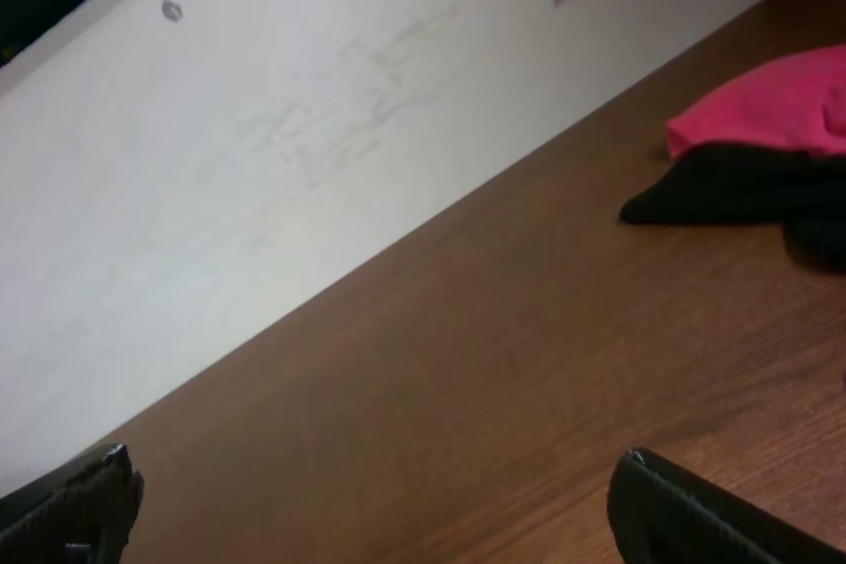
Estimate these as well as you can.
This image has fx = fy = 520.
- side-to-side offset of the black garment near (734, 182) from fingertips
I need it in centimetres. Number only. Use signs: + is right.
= 24.3
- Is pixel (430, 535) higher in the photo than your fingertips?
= no
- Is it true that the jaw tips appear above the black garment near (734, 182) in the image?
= no
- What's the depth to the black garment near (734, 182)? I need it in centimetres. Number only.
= 34.5
